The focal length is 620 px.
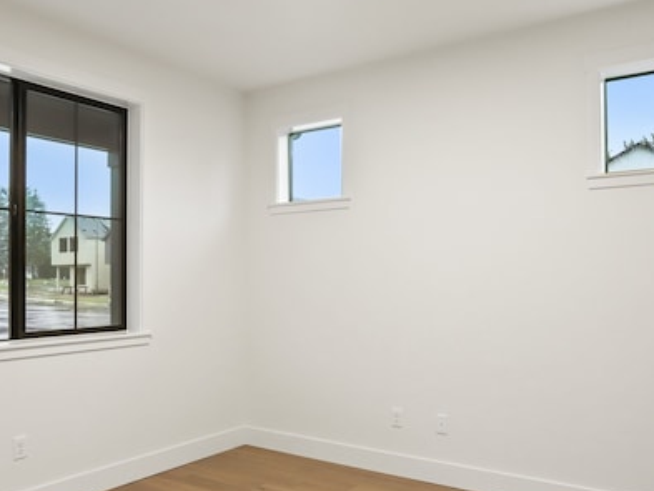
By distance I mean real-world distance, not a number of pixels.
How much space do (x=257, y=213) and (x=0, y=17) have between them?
2.21 metres

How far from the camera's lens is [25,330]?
3474mm

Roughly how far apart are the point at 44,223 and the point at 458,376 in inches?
106

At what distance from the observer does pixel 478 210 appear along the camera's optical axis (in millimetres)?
3874

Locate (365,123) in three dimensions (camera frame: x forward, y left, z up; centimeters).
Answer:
(434, -26, 84)

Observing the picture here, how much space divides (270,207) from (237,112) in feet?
2.69

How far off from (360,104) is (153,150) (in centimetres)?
146

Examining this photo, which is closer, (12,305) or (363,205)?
(12,305)

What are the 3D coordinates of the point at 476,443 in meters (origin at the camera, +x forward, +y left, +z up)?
(3.81, -0.92, -1.23)

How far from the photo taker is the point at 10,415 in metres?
3.23

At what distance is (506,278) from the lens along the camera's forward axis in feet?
12.3

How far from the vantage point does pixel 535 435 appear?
11.9 feet

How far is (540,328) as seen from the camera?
3638 mm

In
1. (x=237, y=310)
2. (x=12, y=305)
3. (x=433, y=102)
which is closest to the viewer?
(x=12, y=305)

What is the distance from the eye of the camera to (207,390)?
451cm

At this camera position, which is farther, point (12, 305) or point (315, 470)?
point (315, 470)

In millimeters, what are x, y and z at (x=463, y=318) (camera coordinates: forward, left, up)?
(3889, -850, -462)

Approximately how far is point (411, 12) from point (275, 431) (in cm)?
308

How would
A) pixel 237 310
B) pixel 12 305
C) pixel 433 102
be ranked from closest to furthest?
pixel 12 305 → pixel 433 102 → pixel 237 310

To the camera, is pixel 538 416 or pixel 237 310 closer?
pixel 538 416

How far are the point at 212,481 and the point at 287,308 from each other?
137 centimetres

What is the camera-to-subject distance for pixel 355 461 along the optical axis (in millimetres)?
4266

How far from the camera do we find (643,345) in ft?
10.9
